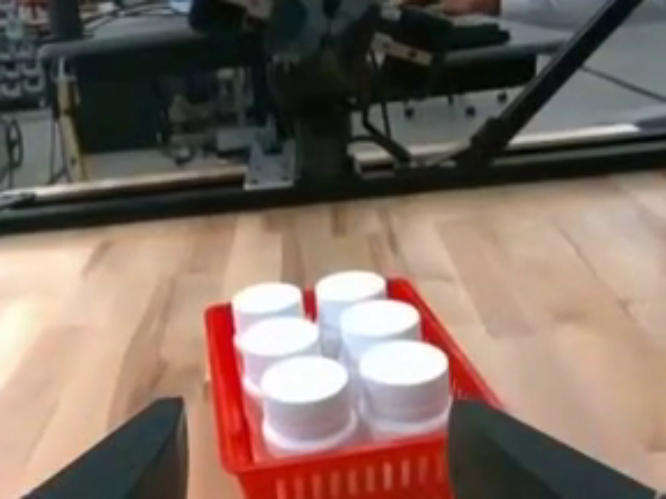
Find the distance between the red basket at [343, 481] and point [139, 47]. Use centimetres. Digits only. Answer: 88.8
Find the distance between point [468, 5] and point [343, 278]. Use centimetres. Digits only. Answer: 93.4
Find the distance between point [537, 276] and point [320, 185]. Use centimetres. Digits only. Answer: 26.2
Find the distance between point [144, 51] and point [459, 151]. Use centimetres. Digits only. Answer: 52.3
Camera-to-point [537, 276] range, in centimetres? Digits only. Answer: 56.5
